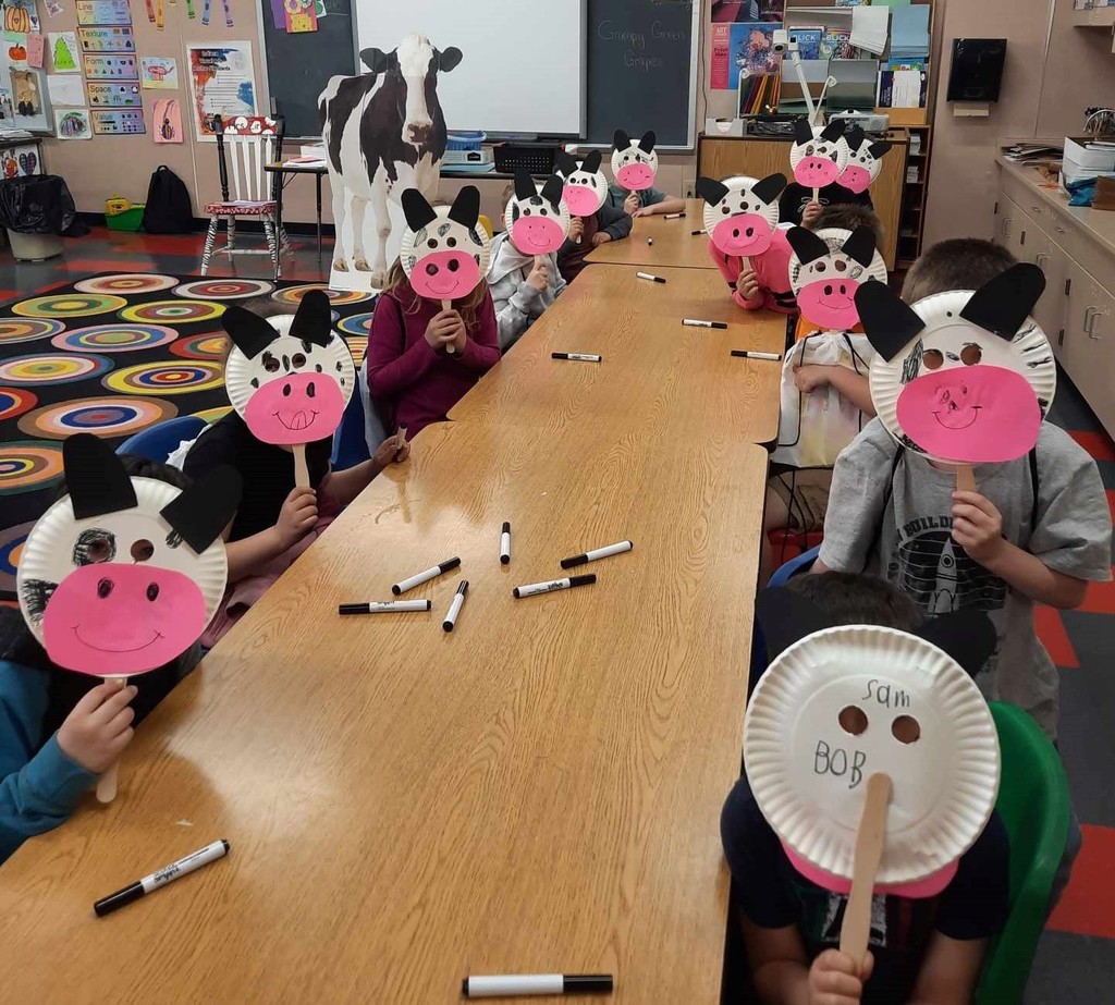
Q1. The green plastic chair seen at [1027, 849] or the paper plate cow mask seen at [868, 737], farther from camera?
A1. the green plastic chair

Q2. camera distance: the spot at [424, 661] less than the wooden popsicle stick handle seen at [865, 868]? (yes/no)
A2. no

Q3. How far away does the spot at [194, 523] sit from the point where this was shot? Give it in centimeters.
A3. 150.0 cm

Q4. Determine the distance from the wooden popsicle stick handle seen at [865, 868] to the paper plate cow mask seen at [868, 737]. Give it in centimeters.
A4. 10.0 cm

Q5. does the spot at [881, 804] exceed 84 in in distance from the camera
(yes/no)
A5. no

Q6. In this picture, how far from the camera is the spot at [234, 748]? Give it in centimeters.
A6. 156.6 cm

